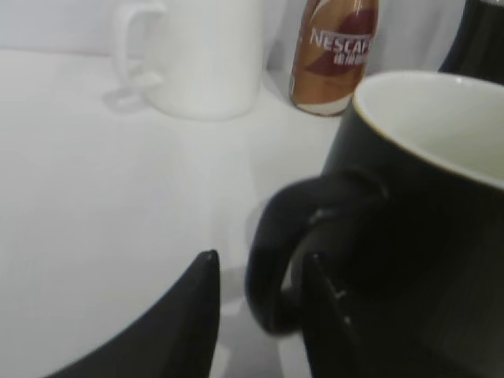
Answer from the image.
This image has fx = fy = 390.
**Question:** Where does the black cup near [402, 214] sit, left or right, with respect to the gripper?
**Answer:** Right

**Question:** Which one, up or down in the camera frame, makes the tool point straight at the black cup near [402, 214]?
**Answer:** Up

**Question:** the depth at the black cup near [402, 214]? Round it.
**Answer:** 0.10 meters

